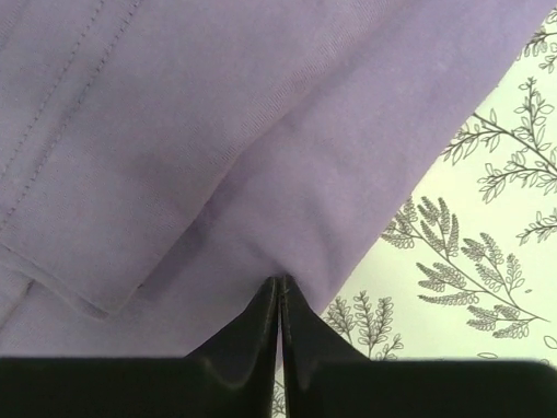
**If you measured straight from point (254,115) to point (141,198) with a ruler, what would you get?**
Approximately 4.1 cm

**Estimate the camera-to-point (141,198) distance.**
Approximately 12.5 cm

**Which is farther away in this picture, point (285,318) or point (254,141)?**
Point (254,141)

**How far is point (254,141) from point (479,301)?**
Approximately 11.7 cm

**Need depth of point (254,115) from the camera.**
Approximately 12.7 cm

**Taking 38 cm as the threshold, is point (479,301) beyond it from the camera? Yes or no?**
No

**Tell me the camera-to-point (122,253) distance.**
Approximately 12.6 cm

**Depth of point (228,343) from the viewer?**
Approximately 8.6 cm

